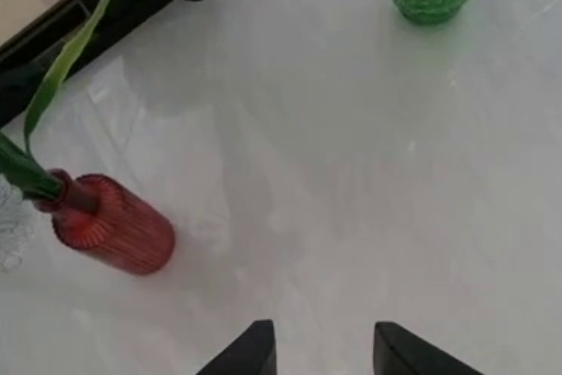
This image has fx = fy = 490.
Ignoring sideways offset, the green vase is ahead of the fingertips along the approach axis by 34.1 cm.
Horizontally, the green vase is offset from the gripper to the right.
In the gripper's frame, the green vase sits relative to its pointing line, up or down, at 10.6 cm up.
